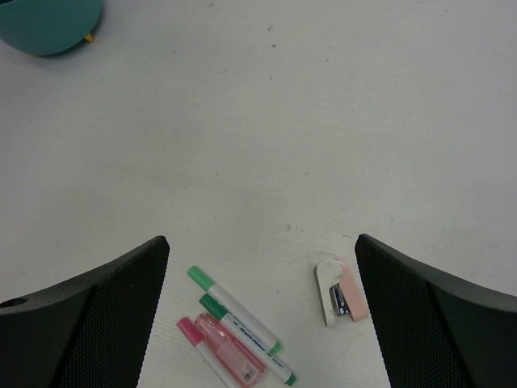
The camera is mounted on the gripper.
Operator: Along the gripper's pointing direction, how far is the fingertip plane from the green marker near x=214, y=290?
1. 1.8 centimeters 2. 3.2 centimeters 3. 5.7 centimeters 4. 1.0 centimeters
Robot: 3
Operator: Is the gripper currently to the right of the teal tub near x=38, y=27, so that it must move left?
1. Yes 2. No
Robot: 1
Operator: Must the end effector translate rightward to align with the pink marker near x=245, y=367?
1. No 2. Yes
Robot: 1
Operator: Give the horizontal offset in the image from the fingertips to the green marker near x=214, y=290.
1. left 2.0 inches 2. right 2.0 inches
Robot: 1
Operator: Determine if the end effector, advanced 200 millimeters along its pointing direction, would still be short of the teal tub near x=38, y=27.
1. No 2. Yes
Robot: 2
